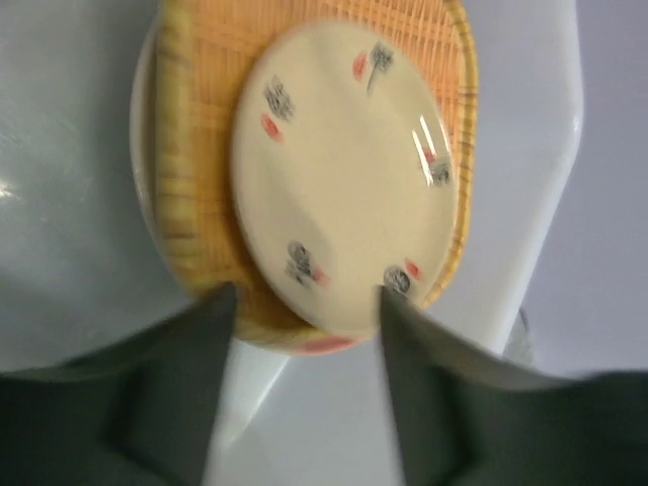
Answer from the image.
1. Which way in the image, up or down, should the robot move the white plate @ column 342, row 172 to put it at the woven bamboo-colour tray @ column 217, row 37?
up
2. would moving the white plate @ column 342, row 172 left put more distance between it and the gripper?
no
3. Which way does the woven bamboo-colour tray @ column 217, row 37 need to move, left or right, to be horizontally centred in the photo?
right
